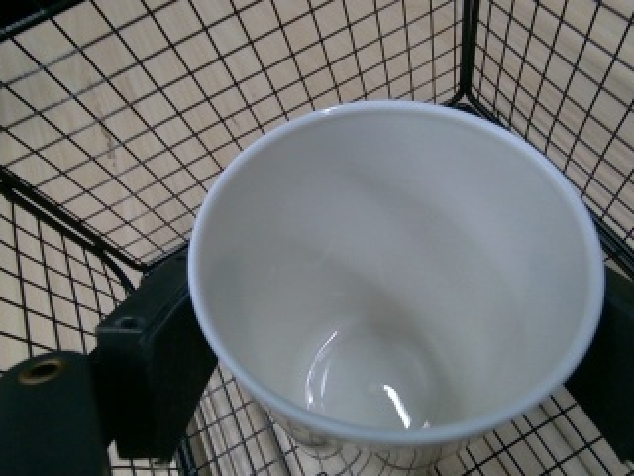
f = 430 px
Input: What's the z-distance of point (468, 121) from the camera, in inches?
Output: 3.1
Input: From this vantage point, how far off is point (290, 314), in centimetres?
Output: 11.2
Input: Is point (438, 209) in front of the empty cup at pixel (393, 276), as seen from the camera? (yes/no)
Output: Yes
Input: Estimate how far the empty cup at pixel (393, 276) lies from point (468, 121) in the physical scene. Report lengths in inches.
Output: 2.1
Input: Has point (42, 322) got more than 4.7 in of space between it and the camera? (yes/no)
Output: Yes
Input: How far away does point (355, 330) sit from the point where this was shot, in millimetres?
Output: 142
